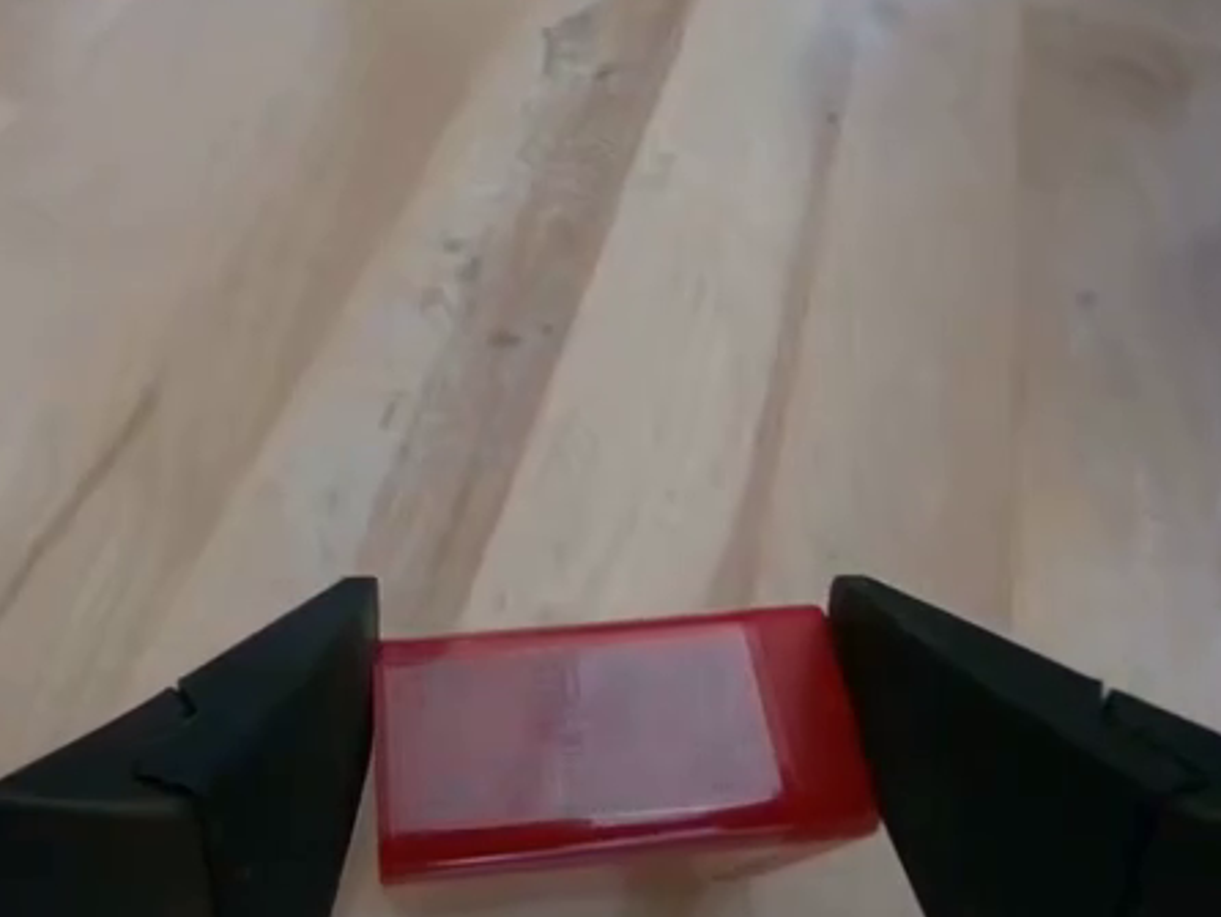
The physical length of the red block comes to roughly 51 mm.
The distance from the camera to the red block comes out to 93 mm.
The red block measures 24 mm across.
